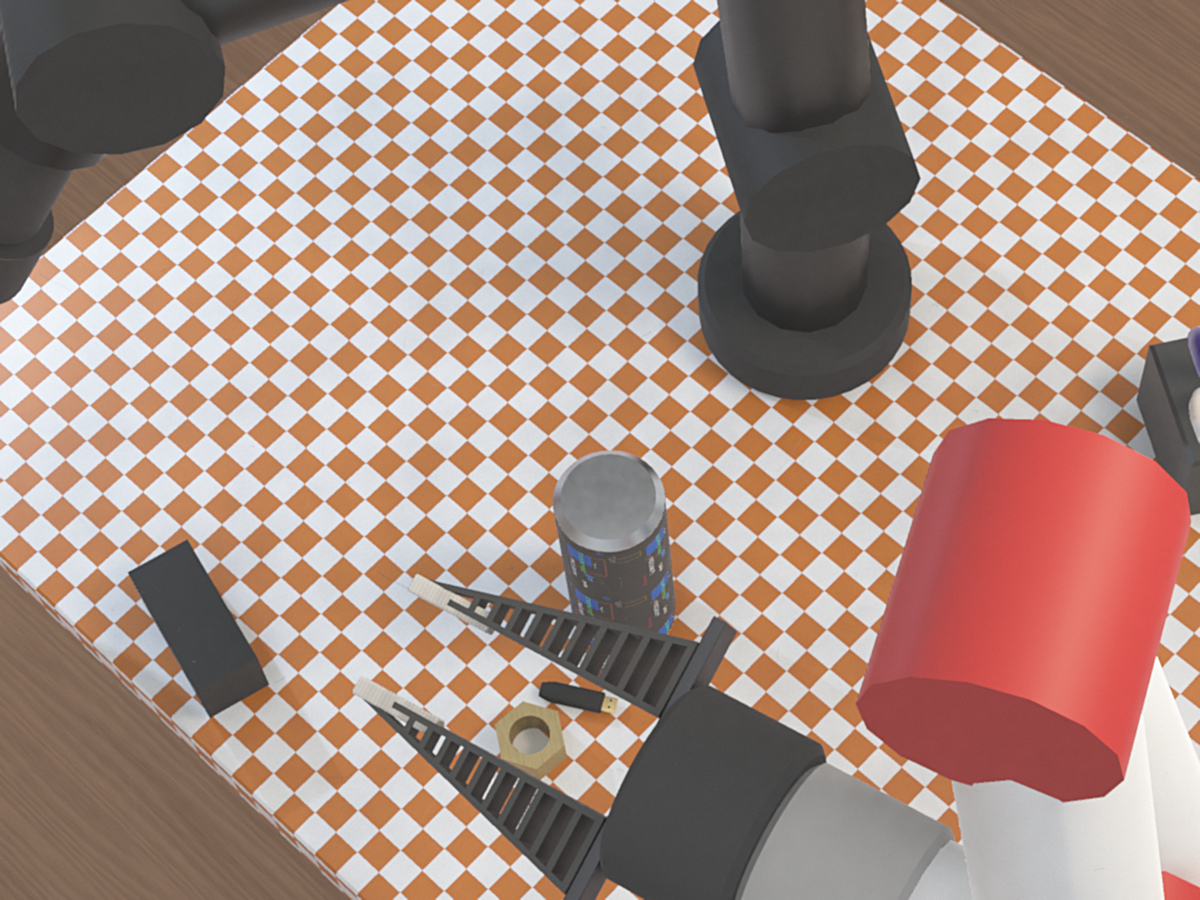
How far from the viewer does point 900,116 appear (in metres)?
1.51

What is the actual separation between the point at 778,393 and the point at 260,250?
0.997ft

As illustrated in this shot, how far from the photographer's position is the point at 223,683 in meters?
1.35

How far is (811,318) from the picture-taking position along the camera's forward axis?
4.590ft

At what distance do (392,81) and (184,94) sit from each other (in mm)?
439

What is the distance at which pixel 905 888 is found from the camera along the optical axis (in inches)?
37.92

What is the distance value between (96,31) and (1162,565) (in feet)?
1.58

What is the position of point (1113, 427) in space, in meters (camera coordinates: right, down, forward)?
(0.270, -0.012, 1.413)

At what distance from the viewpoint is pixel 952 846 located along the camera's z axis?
38.83 inches

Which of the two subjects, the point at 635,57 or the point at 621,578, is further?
the point at 635,57

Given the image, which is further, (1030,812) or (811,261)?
(811,261)

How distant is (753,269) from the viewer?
1382 mm

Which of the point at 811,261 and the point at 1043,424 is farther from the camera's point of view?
the point at 811,261

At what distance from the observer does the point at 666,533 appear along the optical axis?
1.29m

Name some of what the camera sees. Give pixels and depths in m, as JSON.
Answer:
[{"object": "can", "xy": [616, 541], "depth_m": 1.254}, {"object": "block", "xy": [199, 628], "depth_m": 1.354}]

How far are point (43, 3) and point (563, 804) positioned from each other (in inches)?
15.00

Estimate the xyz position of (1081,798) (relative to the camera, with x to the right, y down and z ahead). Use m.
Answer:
(0.153, 0.111, 0.855)

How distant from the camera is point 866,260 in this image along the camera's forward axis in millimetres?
1394
